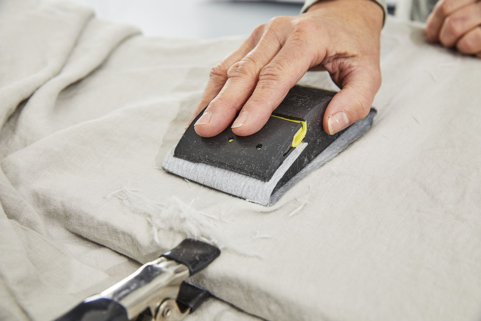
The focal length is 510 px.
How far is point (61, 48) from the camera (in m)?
0.440
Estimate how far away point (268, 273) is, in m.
0.252
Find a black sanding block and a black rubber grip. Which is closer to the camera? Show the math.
Black sanding block: at (263, 149), depth ≈ 29.8 cm
Black rubber grip: at (193, 254), depth ≈ 25.7 cm
Depths: 25.7 < 29.8
Answer: black rubber grip
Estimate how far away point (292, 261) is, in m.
0.257
